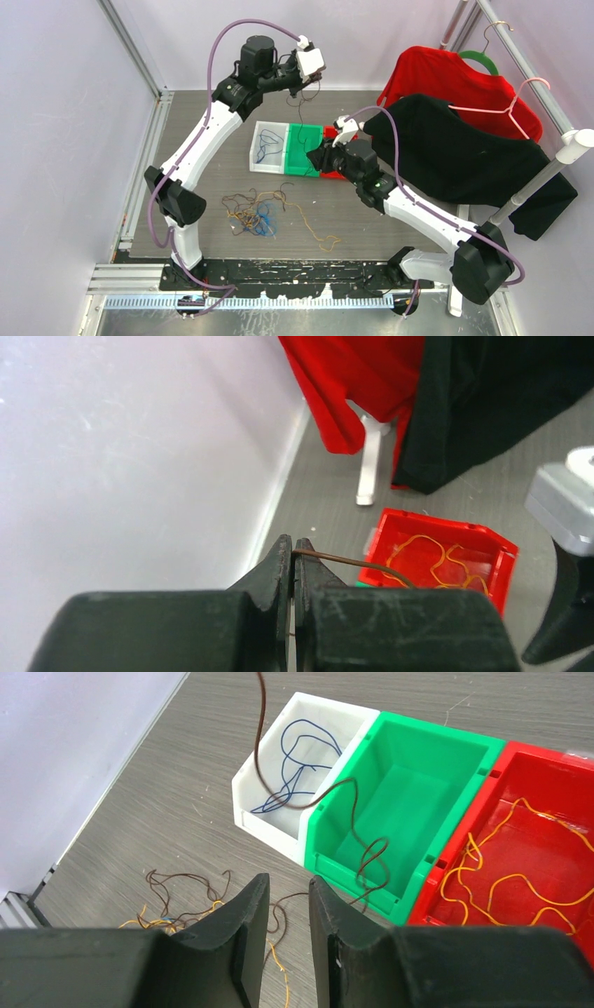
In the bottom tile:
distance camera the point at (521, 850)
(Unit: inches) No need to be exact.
11 inches
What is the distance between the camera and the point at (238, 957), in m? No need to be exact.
0.07 meters
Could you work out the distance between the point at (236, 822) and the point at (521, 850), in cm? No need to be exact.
31 centimeters
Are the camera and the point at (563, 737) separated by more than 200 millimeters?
yes
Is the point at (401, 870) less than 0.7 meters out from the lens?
yes
